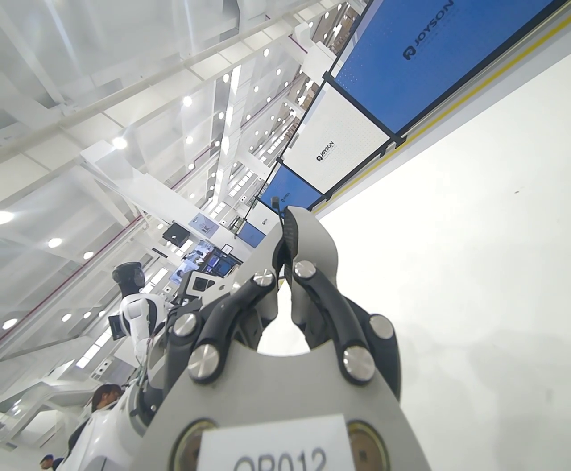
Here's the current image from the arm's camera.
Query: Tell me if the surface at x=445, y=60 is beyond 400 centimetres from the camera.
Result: No.
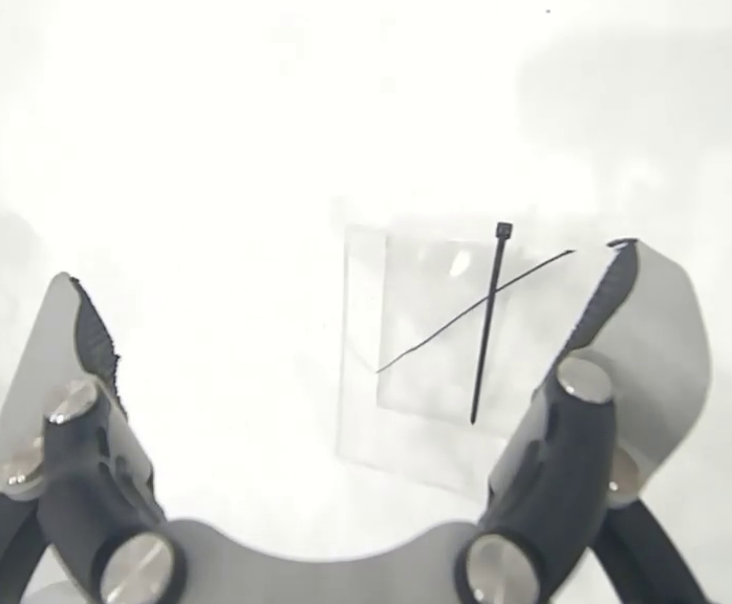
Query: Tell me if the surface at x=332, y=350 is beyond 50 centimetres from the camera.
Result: No.
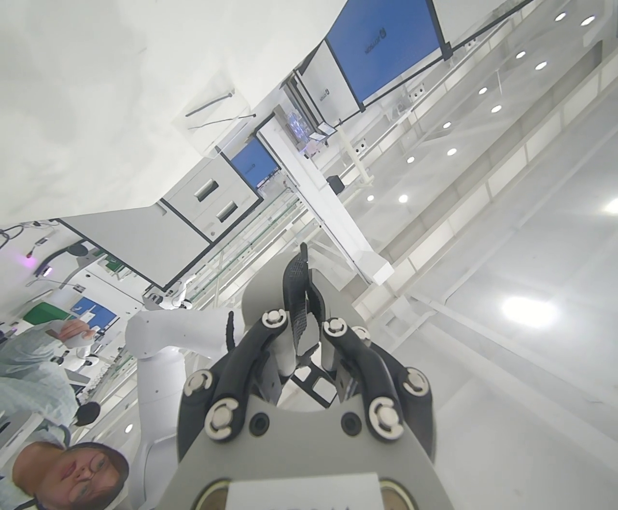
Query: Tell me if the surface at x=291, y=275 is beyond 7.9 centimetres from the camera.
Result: Yes.
